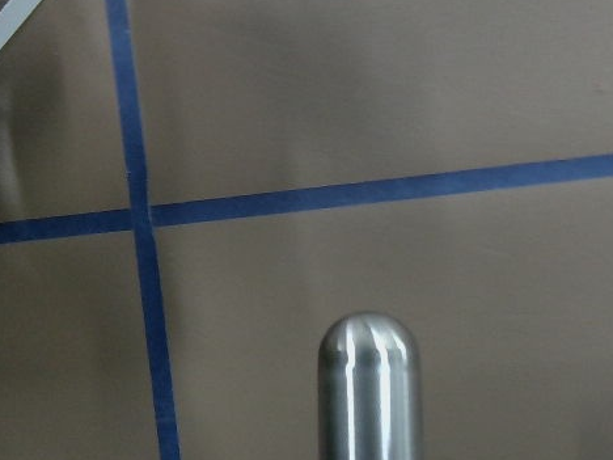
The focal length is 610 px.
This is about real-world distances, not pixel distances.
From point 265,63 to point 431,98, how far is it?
0.074 meters

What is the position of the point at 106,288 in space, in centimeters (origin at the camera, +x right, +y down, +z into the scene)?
(-9.1, 2.7, 28.1)

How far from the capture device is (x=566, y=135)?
0.256 m

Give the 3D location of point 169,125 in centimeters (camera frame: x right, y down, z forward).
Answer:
(-6.1, -4.7, 27.8)

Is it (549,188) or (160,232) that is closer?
(549,188)

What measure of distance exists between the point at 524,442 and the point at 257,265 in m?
0.139

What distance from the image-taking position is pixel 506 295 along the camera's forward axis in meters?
0.258

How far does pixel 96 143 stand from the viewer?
28.2 centimetres

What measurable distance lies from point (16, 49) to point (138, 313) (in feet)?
0.438

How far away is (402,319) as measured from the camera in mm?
263

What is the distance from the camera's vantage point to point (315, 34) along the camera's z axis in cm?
27.0

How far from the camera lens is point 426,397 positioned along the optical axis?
0.261 metres

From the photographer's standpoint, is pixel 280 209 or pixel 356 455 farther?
pixel 280 209

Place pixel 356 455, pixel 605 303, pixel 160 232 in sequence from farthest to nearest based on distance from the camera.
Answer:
pixel 160 232 > pixel 605 303 > pixel 356 455

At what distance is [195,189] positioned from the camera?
276 millimetres

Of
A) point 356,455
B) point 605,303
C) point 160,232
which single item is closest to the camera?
point 356,455

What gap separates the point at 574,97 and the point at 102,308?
0.227 meters

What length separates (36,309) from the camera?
28.5 centimetres

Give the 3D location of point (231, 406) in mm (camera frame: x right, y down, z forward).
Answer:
(-34, 79, 272)

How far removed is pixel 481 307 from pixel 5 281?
0.711 feet

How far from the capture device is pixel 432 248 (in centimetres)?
26.2

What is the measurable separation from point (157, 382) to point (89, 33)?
16.1cm

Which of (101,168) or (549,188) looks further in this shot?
(101,168)
